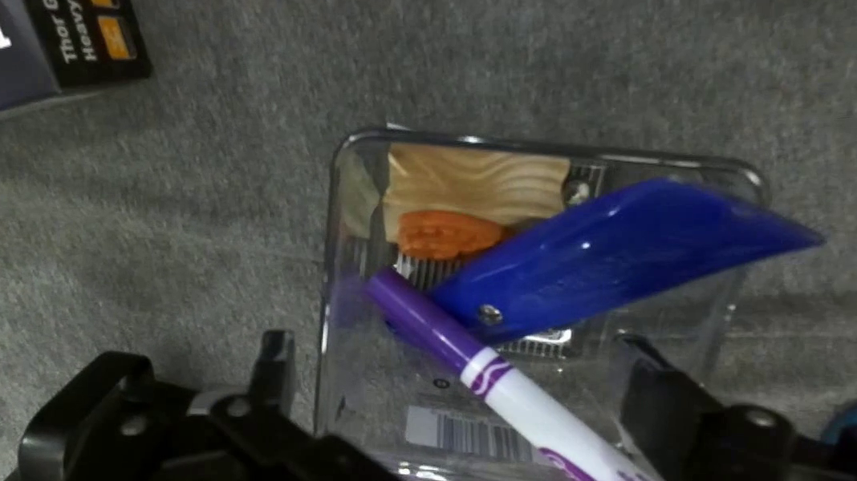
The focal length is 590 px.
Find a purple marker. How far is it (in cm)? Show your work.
Pixel: (575, 450)
Edges: (502, 417), (530, 380)
Apparent size = √((530 − 502)² + (417 − 380)²) = 46 px
Real size ≈ 1.4 cm
Depth = focal length × real size / apparent size = 590 × 1.4 / 46 = 18.0 cm
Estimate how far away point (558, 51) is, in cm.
19.8
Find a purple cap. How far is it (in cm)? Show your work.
Pixel: (426, 325)
Edges: (369, 280), (468, 361)
Apparent size = √((468 − 369)² + (361 − 280)²) = 128 px
Real size ≈ 4.2 cm
Depth = focal length × real size / apparent size = 590 × 4.2 / 128 = 19.4 cm
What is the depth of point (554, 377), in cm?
24.3
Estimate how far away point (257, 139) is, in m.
0.23
